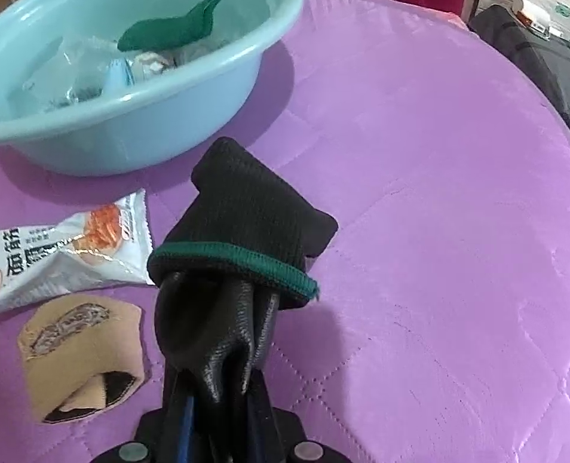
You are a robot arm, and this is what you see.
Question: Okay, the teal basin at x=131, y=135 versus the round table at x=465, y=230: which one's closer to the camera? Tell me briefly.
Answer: The teal basin is closer to the camera.

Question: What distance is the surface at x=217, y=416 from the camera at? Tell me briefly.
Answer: Around 96 mm.

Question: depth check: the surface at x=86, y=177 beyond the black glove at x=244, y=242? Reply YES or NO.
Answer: YES

